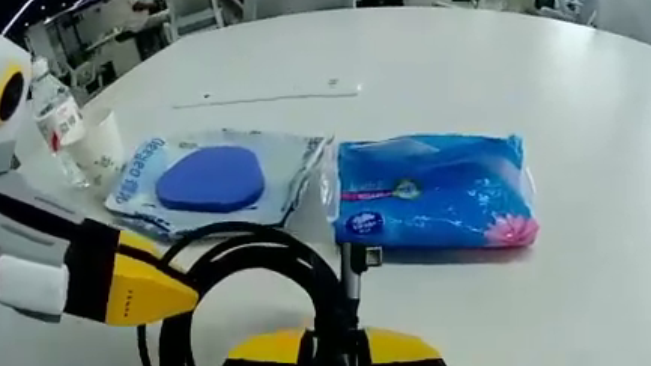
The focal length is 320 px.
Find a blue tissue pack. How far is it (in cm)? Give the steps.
Location: (433, 190)
Endpoints: (432, 134), (432, 249)
Size in the image = 249 − 134 = 115 px
Physical size ≈ 7.5 cm
Distance = focal length × physical size ÷ size in the image = 320 × 7.5 ÷ 115 = 20.9 cm
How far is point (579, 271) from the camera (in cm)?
16.3
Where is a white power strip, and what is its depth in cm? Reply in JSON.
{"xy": [271, 95], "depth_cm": 41.9}
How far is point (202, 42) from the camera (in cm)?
83.0
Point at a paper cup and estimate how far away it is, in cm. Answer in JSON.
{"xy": [98, 152], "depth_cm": 26.8}
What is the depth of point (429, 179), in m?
0.208
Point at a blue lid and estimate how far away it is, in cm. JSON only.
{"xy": [214, 179], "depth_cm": 27.0}
